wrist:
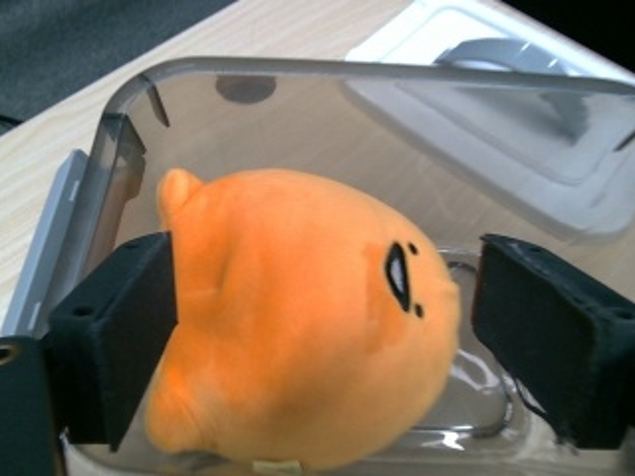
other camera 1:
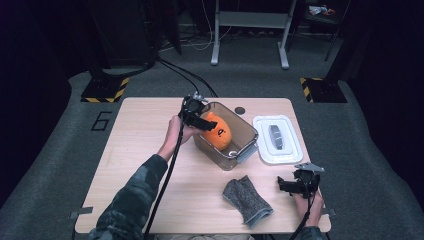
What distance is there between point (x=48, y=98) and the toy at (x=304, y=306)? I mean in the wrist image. 132 cm
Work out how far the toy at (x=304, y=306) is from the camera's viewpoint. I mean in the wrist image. 15 cm
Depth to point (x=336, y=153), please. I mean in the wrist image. 32 cm
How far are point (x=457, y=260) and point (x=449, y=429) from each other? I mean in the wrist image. 10 cm
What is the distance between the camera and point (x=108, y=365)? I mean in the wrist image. 6 cm
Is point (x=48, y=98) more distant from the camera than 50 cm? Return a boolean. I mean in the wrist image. true
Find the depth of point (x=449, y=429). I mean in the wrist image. 24 cm
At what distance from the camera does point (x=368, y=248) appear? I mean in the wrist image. 16 cm
